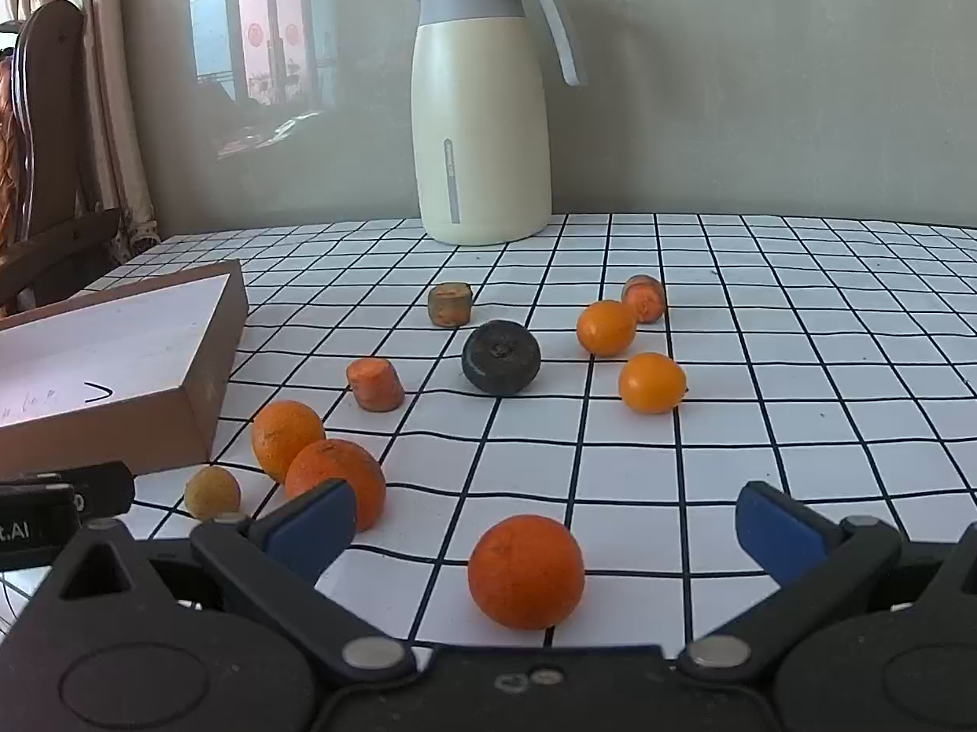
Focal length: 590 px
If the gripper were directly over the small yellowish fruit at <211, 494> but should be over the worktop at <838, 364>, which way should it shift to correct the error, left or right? right
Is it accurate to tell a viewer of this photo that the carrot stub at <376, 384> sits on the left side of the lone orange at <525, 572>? yes
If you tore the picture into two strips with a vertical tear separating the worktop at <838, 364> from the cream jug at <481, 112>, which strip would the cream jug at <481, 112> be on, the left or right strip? left
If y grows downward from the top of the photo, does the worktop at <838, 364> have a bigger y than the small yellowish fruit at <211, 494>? no
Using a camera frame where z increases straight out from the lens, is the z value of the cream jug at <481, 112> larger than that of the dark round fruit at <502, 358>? yes
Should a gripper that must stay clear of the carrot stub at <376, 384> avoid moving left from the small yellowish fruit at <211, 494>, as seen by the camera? no
